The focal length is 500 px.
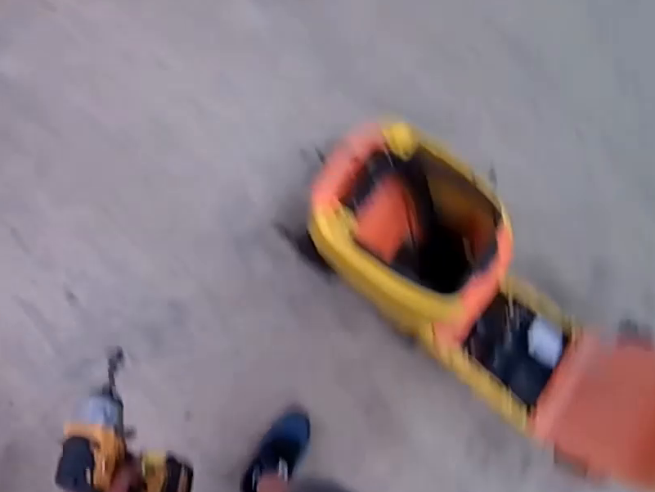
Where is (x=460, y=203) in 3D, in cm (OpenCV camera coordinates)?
(26.3, -8.0, 95.9)

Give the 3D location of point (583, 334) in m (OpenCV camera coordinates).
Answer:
(0.624, 0.202, 1.077)

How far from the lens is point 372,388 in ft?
3.963

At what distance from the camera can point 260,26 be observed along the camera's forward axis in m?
1.285

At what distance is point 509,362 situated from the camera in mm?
1114

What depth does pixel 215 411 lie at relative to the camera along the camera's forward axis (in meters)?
1.175

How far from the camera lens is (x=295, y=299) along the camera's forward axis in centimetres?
124.6

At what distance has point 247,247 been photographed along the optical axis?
1246 millimetres

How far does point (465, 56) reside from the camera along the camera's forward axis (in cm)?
129.7

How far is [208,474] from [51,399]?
447 mm

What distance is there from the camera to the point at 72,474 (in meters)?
0.418

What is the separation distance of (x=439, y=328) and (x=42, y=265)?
981 mm

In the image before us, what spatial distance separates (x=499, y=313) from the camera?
3.767ft

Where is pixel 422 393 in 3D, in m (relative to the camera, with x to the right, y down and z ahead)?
(0.240, 0.344, 1.160)
